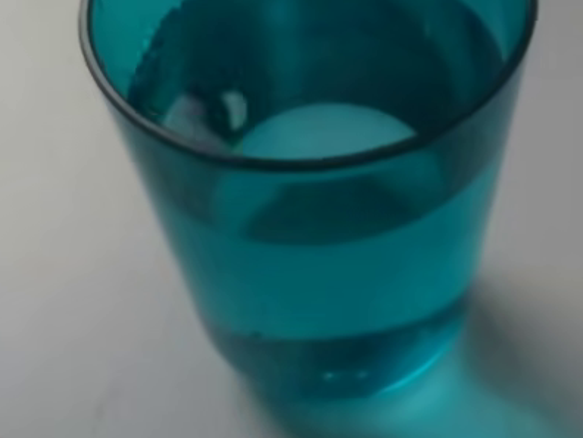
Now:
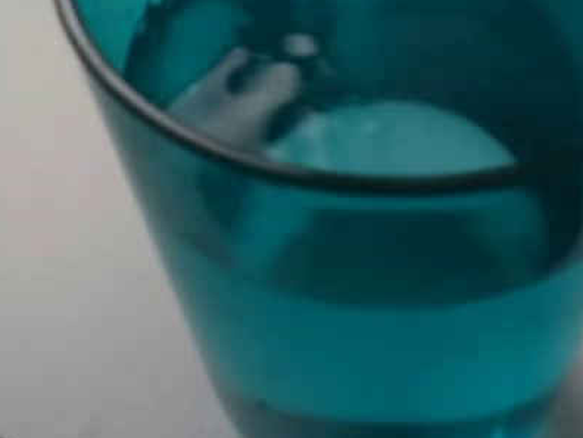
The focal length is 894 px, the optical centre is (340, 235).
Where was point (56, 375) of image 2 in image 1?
[76, 352]
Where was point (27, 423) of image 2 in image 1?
[60, 393]
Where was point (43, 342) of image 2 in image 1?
[60, 329]
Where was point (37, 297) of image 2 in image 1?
[47, 294]
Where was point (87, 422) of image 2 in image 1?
[109, 383]
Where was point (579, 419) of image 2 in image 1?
[489, 317]
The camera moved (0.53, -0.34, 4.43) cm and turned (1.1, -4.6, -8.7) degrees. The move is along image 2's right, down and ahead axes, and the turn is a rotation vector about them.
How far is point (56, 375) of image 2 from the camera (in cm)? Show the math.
Match in image 1: (76, 352)
Lens distortion: small
Corrected for the turn = (76, 352) rotated by (-1.1, 4.6, 8.7) degrees = (136, 332)
Parallax in x = 136 - 56 = 80 px
Pixels from centre = 136 - 340 = -204 px
Depth = (focal length × move right - pixels from centre × move ahead) / parallax = (894 × 0.53 - (-204) × 4.43) / 80 = (473.82 - (-903.72)) / 80 = 1377.54 / 80 = 17.2 cm
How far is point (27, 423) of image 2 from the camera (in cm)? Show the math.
Match in image 1: (60, 393)
Lens distortion: small
Corrected for the turn = (60, 393) rotated by (-1.1, 4.6, 8.7) degrees = (115, 369)
Parallax in x = 115 - 27 = 88 px
Pixels from centre = 115 - 340 = -225 px
Depth = (focal length × move right - pixels from centre × move ahead) / parallax = (894 × 0.53 - (-225) × 4.43) / 88 = (473.82 - (-996.75)) / 88 = 1470.57 / 88 = 16.7 cm
